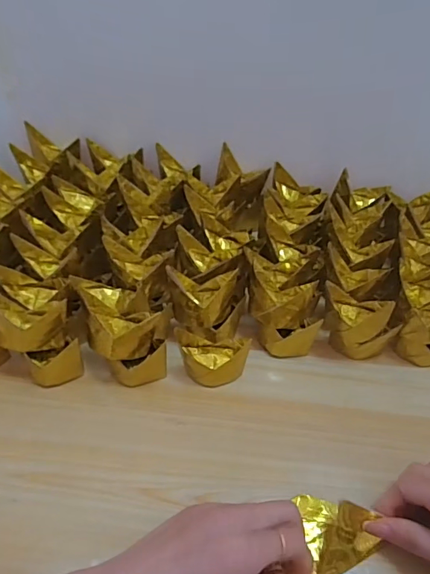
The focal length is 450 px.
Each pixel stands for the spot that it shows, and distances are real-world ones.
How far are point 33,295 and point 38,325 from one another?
4.2cm

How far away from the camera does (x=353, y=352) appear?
392mm

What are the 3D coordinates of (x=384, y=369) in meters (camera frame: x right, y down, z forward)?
(0.158, 0.079, 0.395)

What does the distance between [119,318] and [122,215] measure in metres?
0.144

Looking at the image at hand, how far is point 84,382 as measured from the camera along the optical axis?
1.230 ft

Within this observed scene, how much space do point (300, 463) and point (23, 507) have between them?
195mm

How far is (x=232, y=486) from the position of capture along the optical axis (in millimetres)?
302

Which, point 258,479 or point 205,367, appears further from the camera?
point 205,367

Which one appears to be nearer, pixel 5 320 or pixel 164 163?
pixel 5 320

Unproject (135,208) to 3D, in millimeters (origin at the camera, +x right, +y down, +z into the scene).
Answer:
(-70, -63, 460)

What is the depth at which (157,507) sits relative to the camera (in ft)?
0.952

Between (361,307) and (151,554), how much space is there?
25.6 cm

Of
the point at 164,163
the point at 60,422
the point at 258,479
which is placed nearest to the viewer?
the point at 258,479

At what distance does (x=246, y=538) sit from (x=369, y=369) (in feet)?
0.737

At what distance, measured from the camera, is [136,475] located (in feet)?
1.017

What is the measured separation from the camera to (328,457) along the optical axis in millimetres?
322

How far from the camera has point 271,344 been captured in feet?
1.292

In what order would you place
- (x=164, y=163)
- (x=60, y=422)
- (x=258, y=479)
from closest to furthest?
(x=258, y=479) < (x=60, y=422) < (x=164, y=163)

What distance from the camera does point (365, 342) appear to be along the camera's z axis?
0.381 m

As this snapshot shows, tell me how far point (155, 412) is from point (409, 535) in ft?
0.684

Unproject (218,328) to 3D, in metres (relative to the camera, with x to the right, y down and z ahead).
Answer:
(0.005, 0.041, 0.392)

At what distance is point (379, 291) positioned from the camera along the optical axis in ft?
1.332
